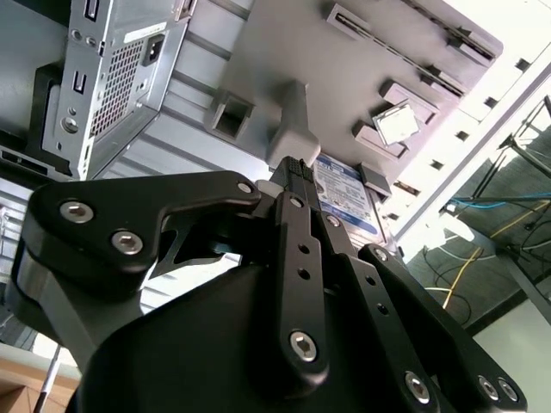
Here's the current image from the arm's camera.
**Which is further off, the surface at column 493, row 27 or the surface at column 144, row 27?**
The surface at column 493, row 27 is further away.

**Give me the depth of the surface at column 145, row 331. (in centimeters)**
The camera is 6.1 centimetres from the surface at column 145, row 331.

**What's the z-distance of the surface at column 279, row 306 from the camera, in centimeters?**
Roughly 7.1 centimetres from the viewpoint.

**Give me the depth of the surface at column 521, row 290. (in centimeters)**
Approximately 160.0 centimetres.

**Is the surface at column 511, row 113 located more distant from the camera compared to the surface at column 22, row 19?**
yes

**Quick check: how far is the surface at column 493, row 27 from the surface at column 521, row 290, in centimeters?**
About 171.9 centimetres apart.

